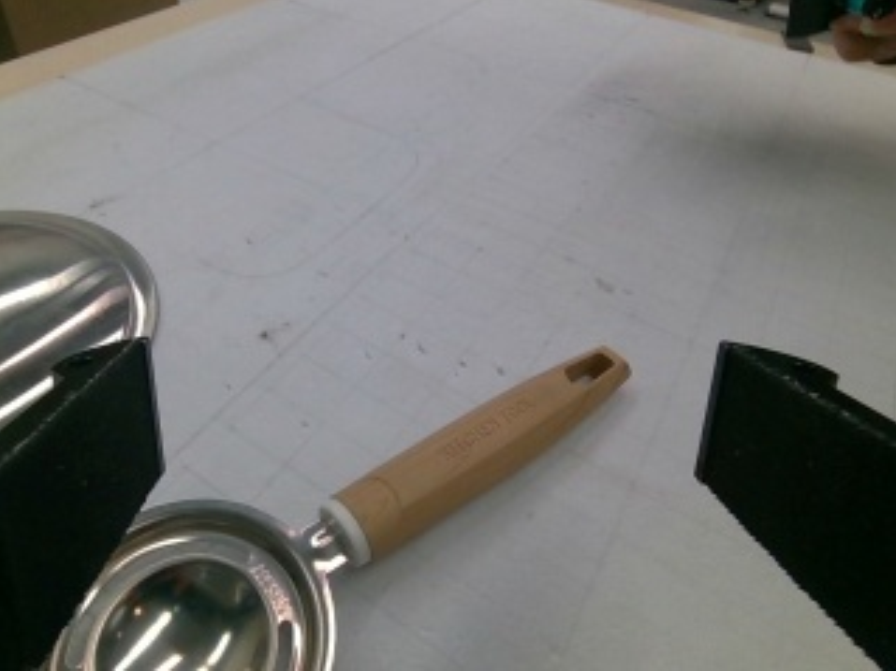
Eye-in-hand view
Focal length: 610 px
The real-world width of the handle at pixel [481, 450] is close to 0.021 m.
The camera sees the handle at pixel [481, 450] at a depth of 0.181 m.
